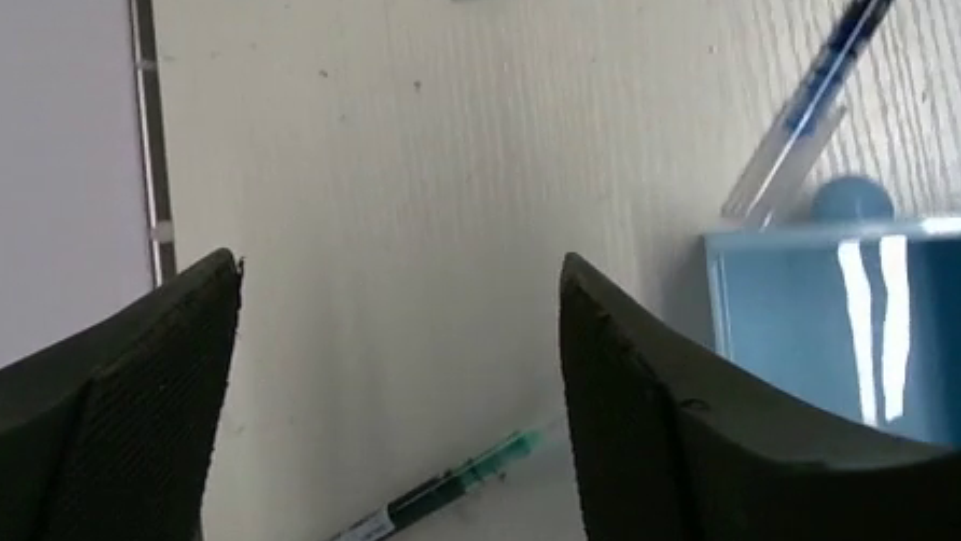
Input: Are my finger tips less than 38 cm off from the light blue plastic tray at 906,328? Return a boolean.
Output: True
